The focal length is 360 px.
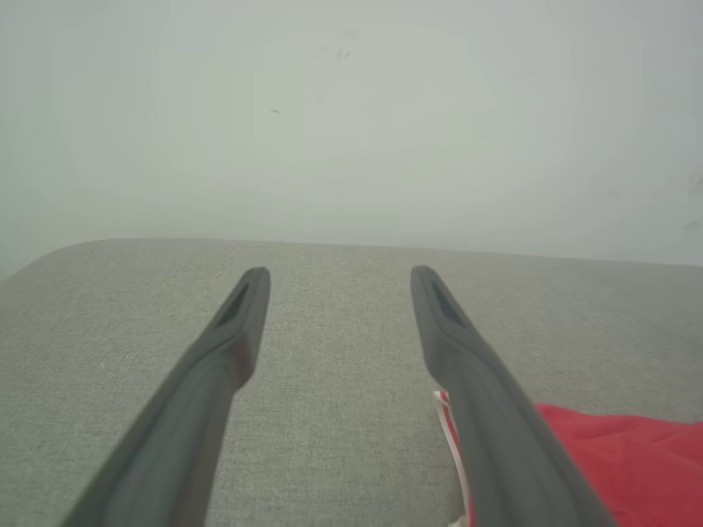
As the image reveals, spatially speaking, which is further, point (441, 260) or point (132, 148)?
point (132, 148)

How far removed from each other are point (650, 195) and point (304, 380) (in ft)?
2.515

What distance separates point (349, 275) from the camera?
1.422 ft

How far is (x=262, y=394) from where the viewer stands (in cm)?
27.0

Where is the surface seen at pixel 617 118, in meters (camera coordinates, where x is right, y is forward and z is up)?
(0.468, 0.613, 0.254)

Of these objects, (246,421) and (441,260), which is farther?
(441,260)

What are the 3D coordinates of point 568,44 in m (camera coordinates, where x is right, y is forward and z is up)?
(0.349, 0.556, 0.353)

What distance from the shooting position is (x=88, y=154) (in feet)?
2.028

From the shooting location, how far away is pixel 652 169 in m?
0.656

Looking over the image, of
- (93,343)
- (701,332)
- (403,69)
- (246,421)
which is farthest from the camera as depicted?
(403,69)

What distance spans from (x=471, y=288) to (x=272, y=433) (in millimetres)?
278

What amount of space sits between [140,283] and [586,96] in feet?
2.390

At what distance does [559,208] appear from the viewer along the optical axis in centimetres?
68.7

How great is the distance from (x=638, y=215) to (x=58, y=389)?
36.13 inches

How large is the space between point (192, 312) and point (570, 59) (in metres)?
0.674

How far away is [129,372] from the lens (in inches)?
11.00

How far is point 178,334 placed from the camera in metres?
0.320

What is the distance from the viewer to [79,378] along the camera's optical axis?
0.273 m

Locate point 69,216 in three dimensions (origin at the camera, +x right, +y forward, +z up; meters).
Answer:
(-0.533, 0.671, 0.090)

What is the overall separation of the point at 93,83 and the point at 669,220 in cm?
109.0

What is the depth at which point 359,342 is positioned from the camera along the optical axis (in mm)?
326

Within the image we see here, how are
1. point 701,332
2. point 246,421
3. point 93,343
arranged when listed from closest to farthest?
point 246,421 → point 93,343 → point 701,332

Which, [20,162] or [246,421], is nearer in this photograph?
[246,421]
